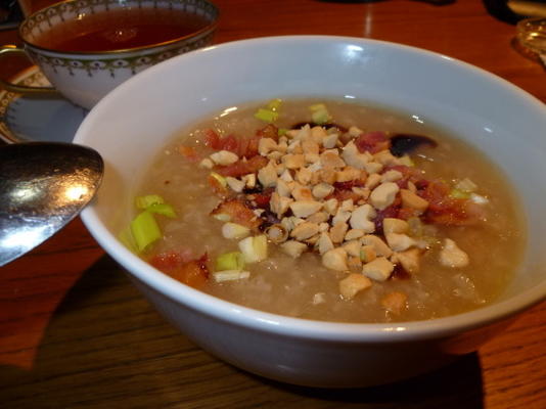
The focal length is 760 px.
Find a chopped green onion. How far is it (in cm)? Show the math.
Pixel: (145, 230)
Opposite edges: (143, 251), (145, 211)
Size in pixels = √((145 - 143)² + (251 - 211)²) = 40 px
Actual size ≈ 1.2 cm
Distance from the camera = focal length · actual size / size in pixels = 760 · 1.2 / 40 = 22.8 cm
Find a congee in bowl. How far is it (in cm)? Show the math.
Pixel: (330, 215)
Opposite edges: (137, 193), (524, 233)
Size in pixels = √((524 - 137)² + (233 - 193)²) = 389 px
Actual size ≈ 12.0 cm
Distance from the camera = focal length · actual size / size in pixels = 760 · 12.0 / 389 = 23.4 cm
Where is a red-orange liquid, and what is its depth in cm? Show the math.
Pixel: (121, 31)
Opposite edges: (35, 41), (205, 20)
Size in pixels = √((205 - 35)² + (41 - 20)²) = 171 px
Actual size ≈ 7.4 cm
Distance from the camera = focal length · actual size / size in pixels = 760 · 7.4 / 171 = 32.9 cm
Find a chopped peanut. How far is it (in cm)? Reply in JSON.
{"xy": [353, 285], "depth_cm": 21.0}
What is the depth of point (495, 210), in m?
0.242
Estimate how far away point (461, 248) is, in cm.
22.8
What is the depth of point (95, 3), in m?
0.330
